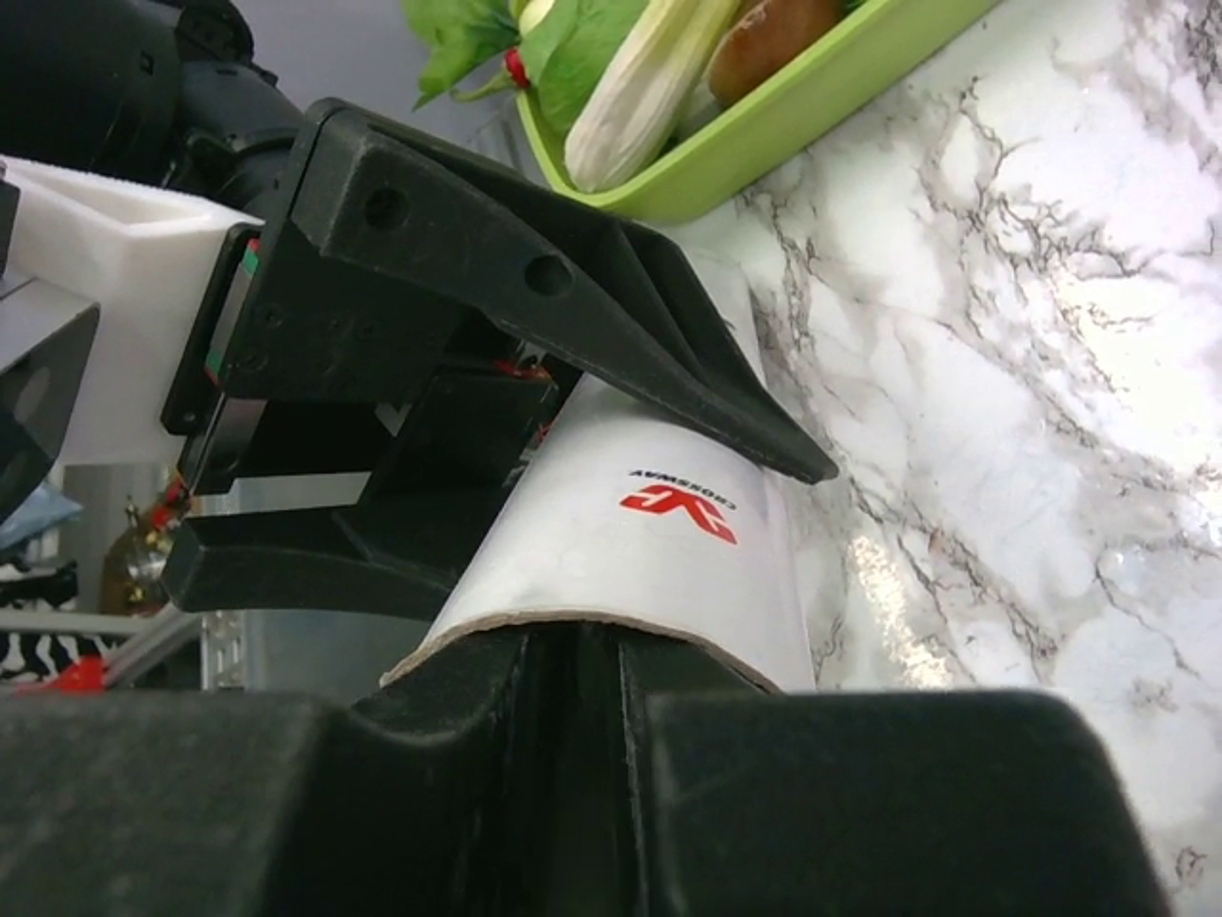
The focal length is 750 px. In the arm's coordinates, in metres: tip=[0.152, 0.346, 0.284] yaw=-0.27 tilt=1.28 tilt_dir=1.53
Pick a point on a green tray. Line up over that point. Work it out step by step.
Green tray: pixel (888, 37)
Going straight down, the gripper lands at: (945, 648)
Error right in the picture ≈ 0.033 m (measured in the arm's xy plane; from this camera angle, the point appears left of the landing spot)
Error up in the picture ≈ 0.306 m
Picture right, in the arm's axes = (cos(yaw), sin(yaw)) = (cos(-0.27), sin(-0.27)) = (0.964, -0.267)
Picture up, in the arm's axes = (-sin(yaw), cos(yaw)) = (0.267, 0.964)
Move = error right · picture right + error up · picture up = 0.033 · (0.964, -0.267) + 0.306 · (0.267, 0.964) = (0.114, 0.286) m
Goal = tip + move = (0.152, 0.346) + (0.114, 0.286) = (0.266, 0.632) m
Distance to move = √(0.114² + 0.286²) = 0.308 m
Lined up before moving (within 0.02 m)? 0.308 ≥ 0.02, so no
